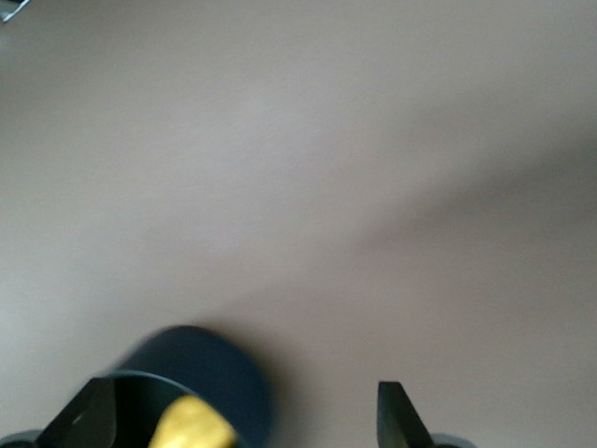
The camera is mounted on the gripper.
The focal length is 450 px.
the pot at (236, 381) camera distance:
36.3 cm
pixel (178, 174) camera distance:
36.8 cm
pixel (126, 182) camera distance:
38.1 cm
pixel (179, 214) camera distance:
37.7 cm
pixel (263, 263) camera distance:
37.1 cm
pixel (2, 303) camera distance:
45.1 cm
